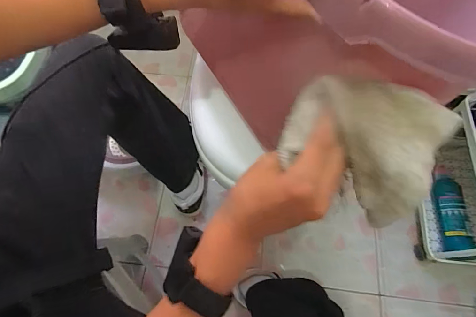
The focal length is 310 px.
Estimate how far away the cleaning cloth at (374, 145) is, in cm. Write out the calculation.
Edge pixels: (297, 95), (431, 187)
Real size ~ 13.5 cm
Size in pixels = sqrt((431 - 297)**2 + (187 - 95)**2) = 163 px
Distance = focal length * real size / size in pixels = 310 * 13.5 / 163 = 25.7 cm
